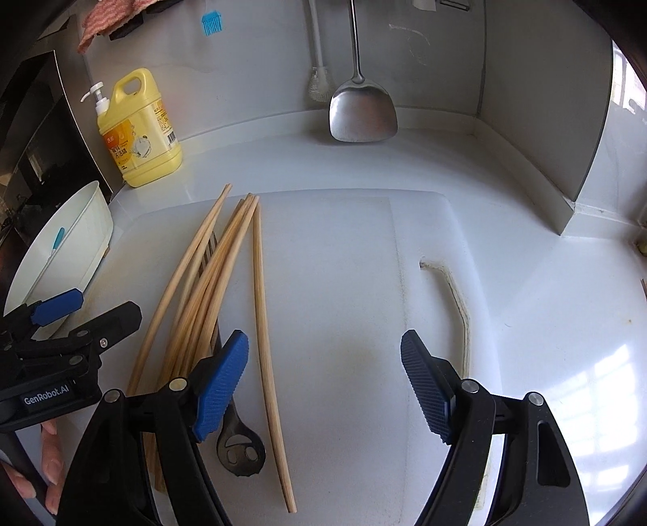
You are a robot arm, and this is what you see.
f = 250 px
[INFO] dist the white cutting board near (344,283) to the spot at (290,83): 35.6 cm.
[INFO] lens-to-white cutting board near (344,283) distance: 16.5 cm.
[INFO] proximity winner the dark metal fork near (240,449) vs the spot at (224,159): The dark metal fork near (240,449).
[INFO] the spot at (290,83) z distance from camera: 31.1 cm.
[INFO] Distance (the dark metal fork near (240,449), the spot at (240,419)): 1.8 cm.
[INFO] real distance the spot at (524,179) to the spot at (243,270): 35.4 cm.
[INFO] the spot at (257,465) vs the spot at (250,210) farther: The spot at (250,210).
